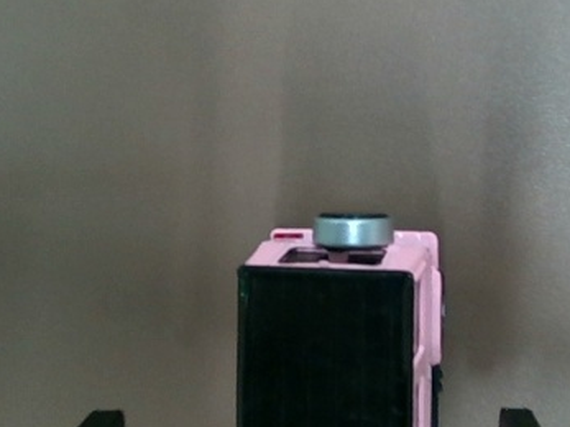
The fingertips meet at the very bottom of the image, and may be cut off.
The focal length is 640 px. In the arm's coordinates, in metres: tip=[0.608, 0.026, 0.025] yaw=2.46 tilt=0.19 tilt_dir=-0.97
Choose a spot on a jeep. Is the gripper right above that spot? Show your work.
Jeep: at (337, 394)
Going straight down, the gripper lands at: (313, 421)
Offset right in the image ≈ 0.011 m
Offset up in the image ≈ 0.015 m
Image right, in the arm's axes = (cos(yaw), sin(yaw)) = (cos(2.46), sin(2.46)) = (-0.777, 0.630)
Image up, in the arm's axes = (-sin(yaw), cos(yaw)) = (-0.630, -0.777)
Move = offset right * image right + offset up * image up = 0.011 * (-0.777, 0.630) + 0.015 * (-0.630, -0.777) = (-0.018, -0.005) m
Goal = tip + move = (0.608, 0.026) + (-0.018, -0.005) = (0.590, 0.021) m
Length of the move = sqrt((-0.018)^2 + (-0.005)^2) = 0.019 m
Lined up (within 0.02 m)? 0.019 < 0.02, so yes
